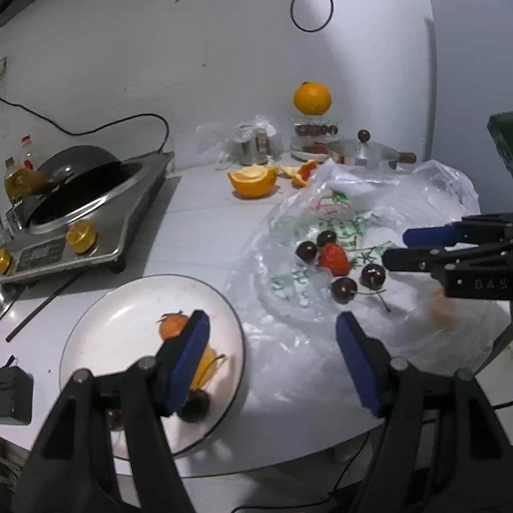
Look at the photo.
1. Set down on a tray, which would leave less free space on it, the red strawberry near (x=332, y=257) or the peeled orange segment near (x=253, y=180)?
the peeled orange segment
2. Sweeping the gripper from the image's left edge toward its right edge, which object does it meet first, the red strawberry near (x=332, y=257) or the peeled orange segment?
the peeled orange segment
3. If the peeled orange segment were nudged slightly to the left from the camera's view, would the peeled orange segment and the red strawberry near (x=332, y=257) end up further apart or closer together?
further apart
4. Starting at the camera, which would the arm touch after the shorter straight move, the red strawberry near (x=332, y=257) or the peeled orange segment?
the red strawberry
5. If the image is split into two equal columns numbered 0 and 1 from the right, which holds the round white plate near (x=117, y=330), column 1 or column 0?
column 1
